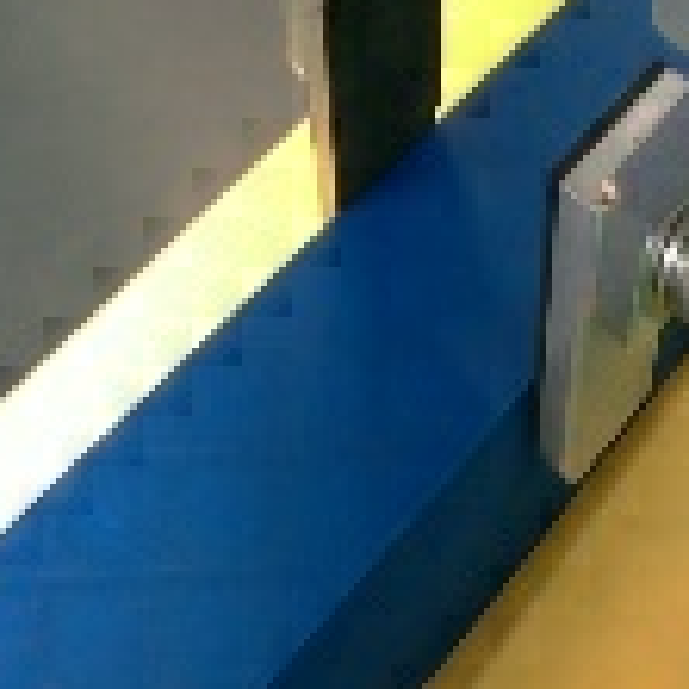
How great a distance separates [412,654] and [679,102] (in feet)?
0.227

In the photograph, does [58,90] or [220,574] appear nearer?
[220,574]

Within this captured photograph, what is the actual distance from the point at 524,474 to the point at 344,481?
3.0 centimetres

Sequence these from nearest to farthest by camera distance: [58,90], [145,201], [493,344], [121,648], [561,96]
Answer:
[121,648]
[493,344]
[561,96]
[145,201]
[58,90]

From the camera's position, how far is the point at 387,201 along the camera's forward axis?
16.4 centimetres

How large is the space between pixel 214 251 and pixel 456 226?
2.44 inches

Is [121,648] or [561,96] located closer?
[121,648]

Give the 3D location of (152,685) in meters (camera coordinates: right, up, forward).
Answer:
(-0.024, -0.032, 0.120)

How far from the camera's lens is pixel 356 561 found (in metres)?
0.126

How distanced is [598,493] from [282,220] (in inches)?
3.19

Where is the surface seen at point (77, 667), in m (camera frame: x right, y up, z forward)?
(-0.034, -0.031, 0.122)

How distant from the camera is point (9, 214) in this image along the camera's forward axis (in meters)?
0.308

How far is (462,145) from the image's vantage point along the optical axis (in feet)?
0.555

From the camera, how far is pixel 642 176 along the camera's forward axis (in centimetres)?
11.7

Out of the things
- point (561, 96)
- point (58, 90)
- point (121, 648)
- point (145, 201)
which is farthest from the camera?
point (58, 90)

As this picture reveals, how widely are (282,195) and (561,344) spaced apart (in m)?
0.094

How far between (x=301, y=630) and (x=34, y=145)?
23.5 cm

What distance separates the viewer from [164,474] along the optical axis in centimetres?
13.7

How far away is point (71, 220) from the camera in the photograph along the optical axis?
0.302 metres

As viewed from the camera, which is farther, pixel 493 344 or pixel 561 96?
pixel 561 96

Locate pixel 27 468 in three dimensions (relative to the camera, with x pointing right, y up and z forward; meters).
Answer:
(-0.056, -0.017, 0.178)

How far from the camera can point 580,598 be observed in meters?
0.147

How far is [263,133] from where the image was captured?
313 millimetres
